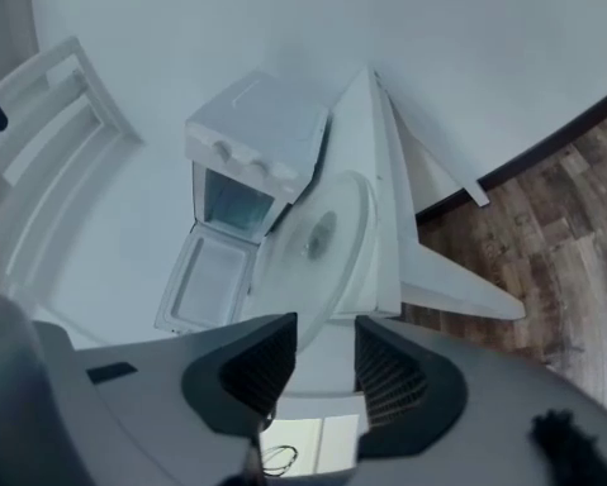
Relative to the camera, the spot at (340, 385) sits at a depth of 86.7 cm.
The distance separating the spot at (269, 156) and the spot at (340, 385) is roughly 107.2 cm.
When the spot at (416, 167) and the spot at (435, 144) are compared by camera distance, the farther is the spot at (416, 167).
Measured point to point, the spot at (214, 215) and the spot at (459, 249) are 100.8 cm apart.
From the camera's viewpoint, the closer of the spot at (459, 249) and the spot at (477, 105) is the spot at (477, 105).
Of the spot at (269, 156) and the spot at (214, 215), the one farther from the camera is the spot at (214, 215).
The spot at (435, 144) and the spot at (416, 167) sit about 14.2 cm from each other.
